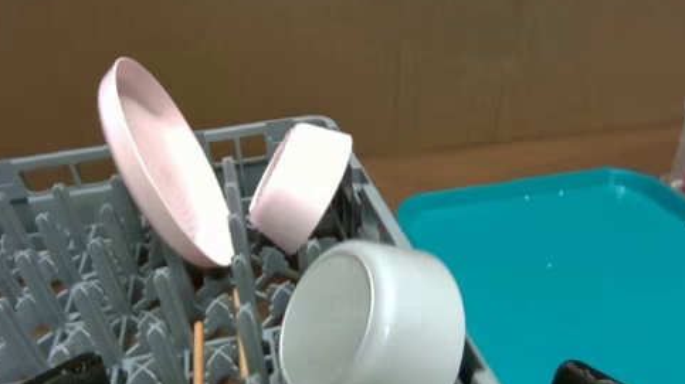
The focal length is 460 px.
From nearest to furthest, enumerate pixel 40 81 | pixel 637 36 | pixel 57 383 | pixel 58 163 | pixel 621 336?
pixel 57 383 < pixel 621 336 < pixel 58 163 < pixel 40 81 < pixel 637 36

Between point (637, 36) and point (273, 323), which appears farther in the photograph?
point (637, 36)

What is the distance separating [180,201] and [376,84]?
29.3cm

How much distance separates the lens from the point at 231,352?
12.85 inches

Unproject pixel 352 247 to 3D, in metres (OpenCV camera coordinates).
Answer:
(0.005, 0.031, 0.258)

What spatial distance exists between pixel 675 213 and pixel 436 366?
40.7 centimetres

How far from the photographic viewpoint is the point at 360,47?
0.550 meters

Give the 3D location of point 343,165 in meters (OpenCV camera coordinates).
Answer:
(0.001, -0.020, 0.358)

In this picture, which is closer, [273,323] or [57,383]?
[57,383]

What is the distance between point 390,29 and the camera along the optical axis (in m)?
0.546

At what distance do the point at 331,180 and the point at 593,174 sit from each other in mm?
352

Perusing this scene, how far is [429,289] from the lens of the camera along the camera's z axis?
231 millimetres

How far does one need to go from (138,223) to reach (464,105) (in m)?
0.421

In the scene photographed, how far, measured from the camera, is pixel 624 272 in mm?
407

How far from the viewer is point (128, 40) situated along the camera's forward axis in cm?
50.5

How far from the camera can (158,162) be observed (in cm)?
39.3

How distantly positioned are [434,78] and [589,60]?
0.208 m

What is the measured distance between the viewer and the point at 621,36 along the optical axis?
0.601 metres

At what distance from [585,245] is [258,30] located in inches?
16.07

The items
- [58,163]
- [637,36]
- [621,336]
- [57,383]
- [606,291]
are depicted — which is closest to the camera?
[57,383]

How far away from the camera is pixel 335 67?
1.827ft

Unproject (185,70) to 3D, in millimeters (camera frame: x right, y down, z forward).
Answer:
(-181, -139, 530)
